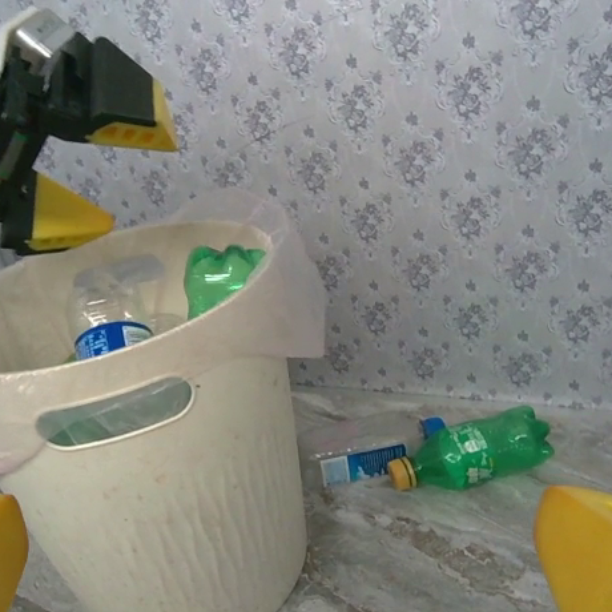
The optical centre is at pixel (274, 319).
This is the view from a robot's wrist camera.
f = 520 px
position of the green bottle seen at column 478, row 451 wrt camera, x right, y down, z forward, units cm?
(19.7, 12.7, 50.0)
